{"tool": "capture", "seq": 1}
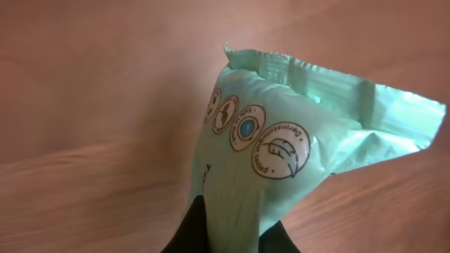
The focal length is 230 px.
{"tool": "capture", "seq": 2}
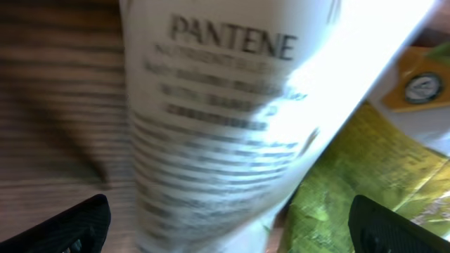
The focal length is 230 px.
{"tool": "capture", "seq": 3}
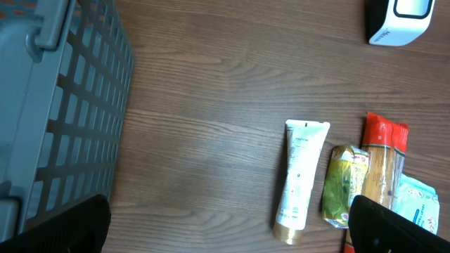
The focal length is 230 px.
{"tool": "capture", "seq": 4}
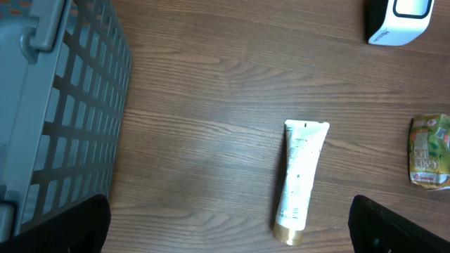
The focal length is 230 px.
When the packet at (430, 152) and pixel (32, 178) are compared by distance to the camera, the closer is pixel (32, 178).
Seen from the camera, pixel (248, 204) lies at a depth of 41 cm.
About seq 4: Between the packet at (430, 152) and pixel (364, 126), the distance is 12 cm.
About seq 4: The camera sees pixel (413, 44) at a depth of 48 cm.
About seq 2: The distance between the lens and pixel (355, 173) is 9 cm.
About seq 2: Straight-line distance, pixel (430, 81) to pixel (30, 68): 12 cm.
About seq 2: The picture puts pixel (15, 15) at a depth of 6 cm.
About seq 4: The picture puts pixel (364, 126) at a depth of 45 cm.
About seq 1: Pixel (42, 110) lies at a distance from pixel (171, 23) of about 20 cm.
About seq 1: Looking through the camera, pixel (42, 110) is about 29 cm away.
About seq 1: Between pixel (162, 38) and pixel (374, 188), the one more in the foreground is pixel (162, 38).
